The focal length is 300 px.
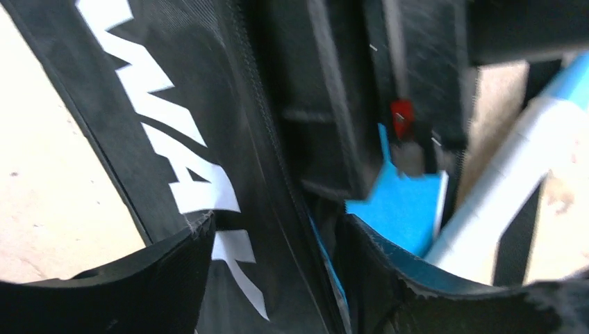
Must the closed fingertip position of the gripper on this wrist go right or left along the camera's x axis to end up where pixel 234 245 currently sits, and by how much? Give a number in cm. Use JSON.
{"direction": "left", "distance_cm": 2.9}

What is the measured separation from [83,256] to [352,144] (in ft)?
0.656

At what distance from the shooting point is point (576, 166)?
199 millimetres

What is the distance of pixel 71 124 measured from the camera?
168 millimetres

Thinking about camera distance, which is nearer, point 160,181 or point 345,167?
point 345,167

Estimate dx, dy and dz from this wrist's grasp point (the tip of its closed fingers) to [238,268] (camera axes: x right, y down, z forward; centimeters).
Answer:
(-2.8, 3.4, 2.8)

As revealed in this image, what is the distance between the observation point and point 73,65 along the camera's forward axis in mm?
157

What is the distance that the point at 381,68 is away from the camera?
0.069 meters

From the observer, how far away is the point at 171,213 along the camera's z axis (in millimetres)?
176

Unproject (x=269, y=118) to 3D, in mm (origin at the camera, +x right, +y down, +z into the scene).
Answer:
(-9, -16, 95)

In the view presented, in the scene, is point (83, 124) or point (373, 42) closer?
point (373, 42)

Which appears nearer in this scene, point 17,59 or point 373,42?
point 373,42

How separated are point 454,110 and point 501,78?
0.518ft

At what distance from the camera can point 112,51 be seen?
152 millimetres

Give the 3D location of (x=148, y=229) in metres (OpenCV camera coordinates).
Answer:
(-0.093, 0.037, 0.183)

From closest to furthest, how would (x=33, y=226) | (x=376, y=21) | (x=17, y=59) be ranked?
(x=376, y=21) < (x=17, y=59) < (x=33, y=226)

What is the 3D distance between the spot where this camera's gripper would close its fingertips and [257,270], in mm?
43

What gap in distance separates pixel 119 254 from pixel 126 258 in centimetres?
12.6

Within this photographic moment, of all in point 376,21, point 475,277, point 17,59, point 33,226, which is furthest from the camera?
point 475,277

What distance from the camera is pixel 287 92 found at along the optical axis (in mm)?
84

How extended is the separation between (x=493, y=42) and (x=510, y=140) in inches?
5.90

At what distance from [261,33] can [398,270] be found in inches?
2.93

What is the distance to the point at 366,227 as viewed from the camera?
4.87 inches

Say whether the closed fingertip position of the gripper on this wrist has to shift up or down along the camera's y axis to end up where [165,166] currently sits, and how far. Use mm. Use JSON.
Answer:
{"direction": "up", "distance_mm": 27}

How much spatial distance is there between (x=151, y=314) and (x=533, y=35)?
11.0cm

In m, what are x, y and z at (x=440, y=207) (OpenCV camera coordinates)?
(0.092, 0.024, 0.193)

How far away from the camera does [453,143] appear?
6.4 centimetres
